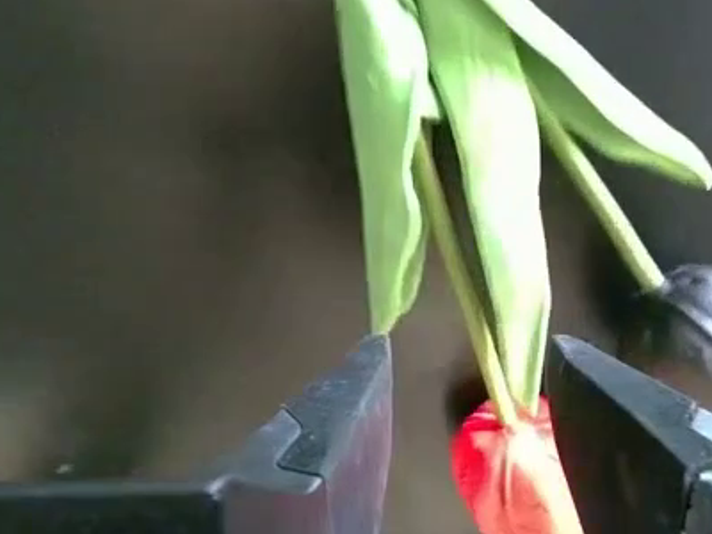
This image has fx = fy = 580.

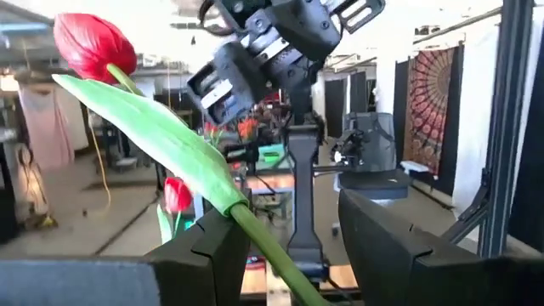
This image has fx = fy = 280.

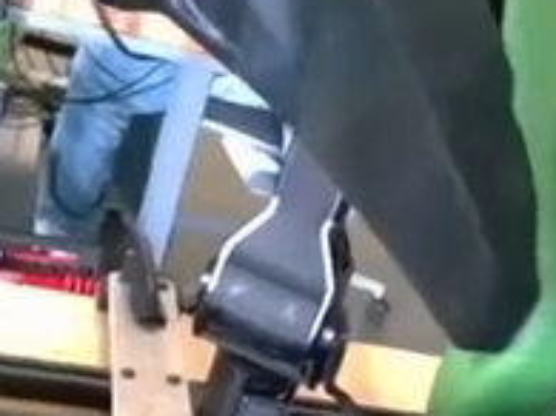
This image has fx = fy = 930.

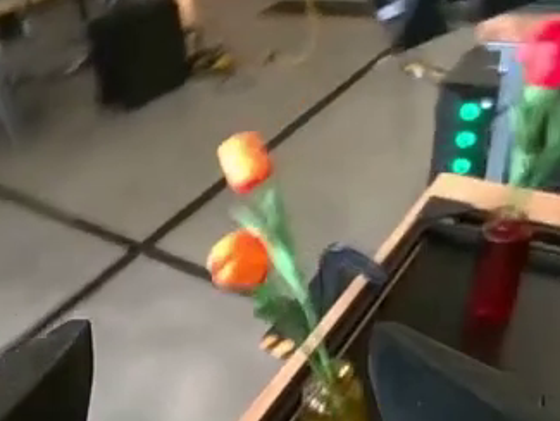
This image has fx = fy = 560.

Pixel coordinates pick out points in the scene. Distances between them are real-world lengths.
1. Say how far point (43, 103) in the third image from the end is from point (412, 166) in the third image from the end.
I get 516.5 cm.
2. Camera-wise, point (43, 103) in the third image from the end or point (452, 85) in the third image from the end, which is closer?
That would be point (452, 85) in the third image from the end.
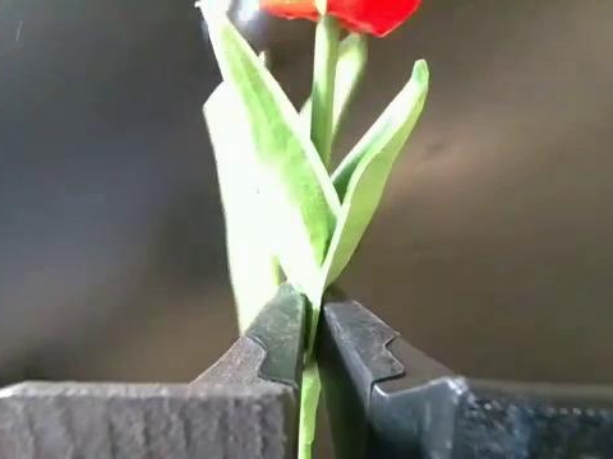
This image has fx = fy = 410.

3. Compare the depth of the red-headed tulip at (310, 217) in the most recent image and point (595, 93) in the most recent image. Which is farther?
Point (595, 93) in the most recent image is more distant.
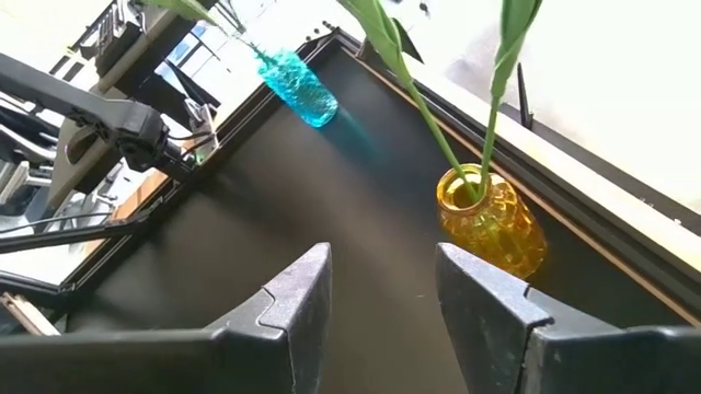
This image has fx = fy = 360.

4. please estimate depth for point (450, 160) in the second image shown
Somewhere near 291.6 cm.
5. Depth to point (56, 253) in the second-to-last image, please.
15.8 cm.
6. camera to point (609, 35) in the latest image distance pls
It's about 127.3 cm away.
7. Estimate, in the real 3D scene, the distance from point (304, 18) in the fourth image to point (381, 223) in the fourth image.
Estimated: 308.0 cm.
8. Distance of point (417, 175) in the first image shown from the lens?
11.5 cm.
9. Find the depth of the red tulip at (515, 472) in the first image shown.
12.5 cm or so.
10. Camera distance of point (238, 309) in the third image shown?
The depth is 52.9 cm.
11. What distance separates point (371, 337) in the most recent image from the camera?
33.2 cm, roughly.
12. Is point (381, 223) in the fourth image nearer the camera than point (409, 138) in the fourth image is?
yes
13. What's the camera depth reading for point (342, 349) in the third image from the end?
Somewhere near 66.9 cm.
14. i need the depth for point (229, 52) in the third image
Roughly 11.5 cm.
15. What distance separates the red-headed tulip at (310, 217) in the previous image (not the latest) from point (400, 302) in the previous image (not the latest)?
About 10.9 cm, straight-line.
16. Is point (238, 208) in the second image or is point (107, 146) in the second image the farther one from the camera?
Probably point (107, 146) in the second image.
